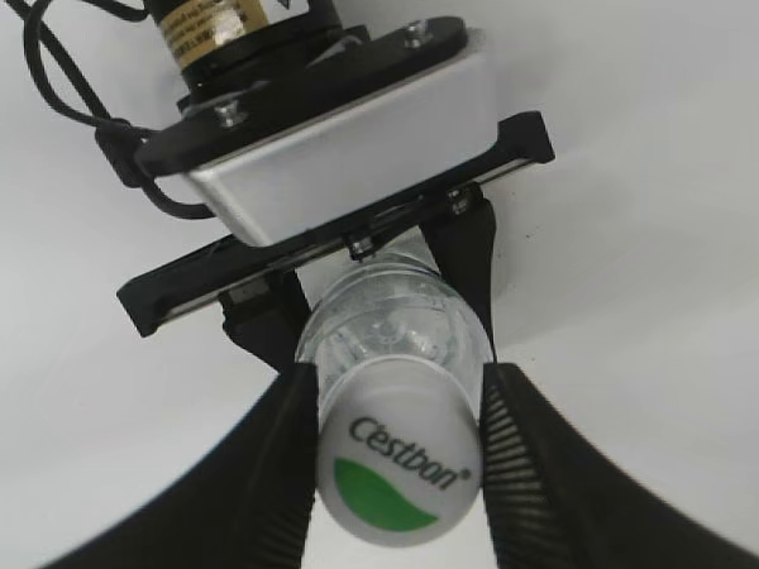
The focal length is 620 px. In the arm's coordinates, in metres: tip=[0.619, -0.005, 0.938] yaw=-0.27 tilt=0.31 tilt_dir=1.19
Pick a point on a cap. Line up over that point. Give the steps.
Cap: pixel (399, 467)
Where the gripper would land: (402, 410)
Gap right in the image ≈ -0.002 m
Gap up in the image ≈ -0.003 m
Image right, in the arm's axes = (cos(yaw), sin(yaw)) = (cos(-0.27), sin(-0.27)) = (0.964, -0.267)
Image up, in the arm's axes = (-sin(yaw), cos(yaw)) = (0.267, 0.964)
Move = gap right × image right + gap up × image up = -0.002 × (0.964, -0.267) + (-0.003) × (0.267, 0.964) = (-0.003, -0.002) m
New position = tip + move = (0.619, -0.005) + (-0.003, -0.002) = (0.616, -0.007) m
Distance to move = √((-0.003)² + (-0.002)²) = 0.004 m
Already lined up (within 0.02 m)? 0.004 < 0.02, so yes
